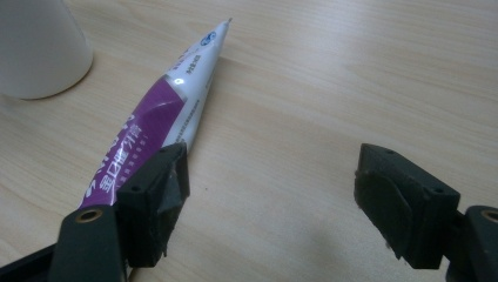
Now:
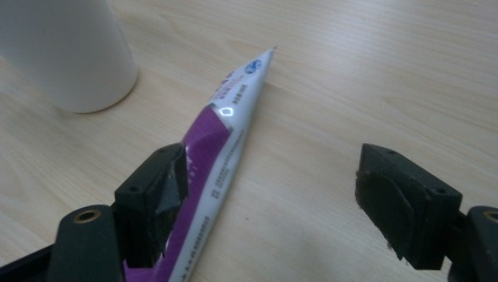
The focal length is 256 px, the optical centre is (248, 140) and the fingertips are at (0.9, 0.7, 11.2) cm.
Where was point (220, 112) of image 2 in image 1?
[173, 82]
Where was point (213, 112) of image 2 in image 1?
[166, 83]
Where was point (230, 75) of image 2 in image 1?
[187, 51]
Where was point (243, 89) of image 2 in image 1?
[197, 60]
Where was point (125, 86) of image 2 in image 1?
[79, 70]
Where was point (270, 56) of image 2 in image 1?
[226, 28]
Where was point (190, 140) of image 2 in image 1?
[141, 110]
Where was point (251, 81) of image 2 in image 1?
[206, 52]
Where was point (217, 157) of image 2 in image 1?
[171, 127]
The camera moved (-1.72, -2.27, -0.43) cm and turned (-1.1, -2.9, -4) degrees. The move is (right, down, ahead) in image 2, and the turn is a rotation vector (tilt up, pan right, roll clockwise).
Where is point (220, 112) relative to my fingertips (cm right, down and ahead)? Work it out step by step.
Same point in image 1: (173, 82)
Lens distortion: small
With the camera's turn undone = (173, 82) rotated by (1.1, 2.9, 4) degrees = (191, 73)
Shift in y = 73 - 112 = -39 px
Pixels from centre = 73 - 140 = -67 px
Depth = (focal length × move down - pixels from centre × move ahead) / shift = (256 × (-2.27) - (-67) × (-0.43)) / (-39) = (-581.12 - 28.81) / (-39) = -609.93 / (-39) = 15.6 cm
Right of the camera = (x - centre x) × depth / focal length = (220 - 248) × 15.6 / 256 = -1.7 cm
Down from the camera = (y - centre y) × depth / focal length = (112 - 140) × 15.6 / 256 = -1.7 cm
From the fingertips = (right, down, depth) - fingertips = (-1.7, -1.7, 15.6) - (0.9, 0.7, 11.2) = (-2.6, -2.4, 4.4) cm
Is that point where the fingertips would close? no
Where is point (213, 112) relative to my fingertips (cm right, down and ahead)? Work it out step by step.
Same point in image 1: (166, 83)
Lens distortion: small
With the camera's turn undone = (166, 83) rotated by (1.1, 2.9, 4) degrees = (184, 74)
Shift in y = 74 - 112 = -38 px
Pixels from centre = 74 - 140 = -66 px
Depth = (focal length × move down - pixels from centre × move ahead) / shift = (256 × (-2.27) - (-66) × (-0.43)) / (-38) = (-581.12 - 28.38) / (-38) = -609.5 / (-38) = 16.0 cm
Right of the camera = (x - centre x) × depth / focal length = (213 - 248) × 16.0 / 256 = -2.2 cm
Down from the camera = (y - centre y) × depth / focal length = (112 - 140) × 16.0 / 256 = -1.8 cm
From the fingertips = (right, down, depth) - fingertips = (-2.2, -1.8, 16.0) - (0.9, 0.7, 11.2) = (-3.1, -2.5, 4.8) cm
Is that point where the fingertips would close? no
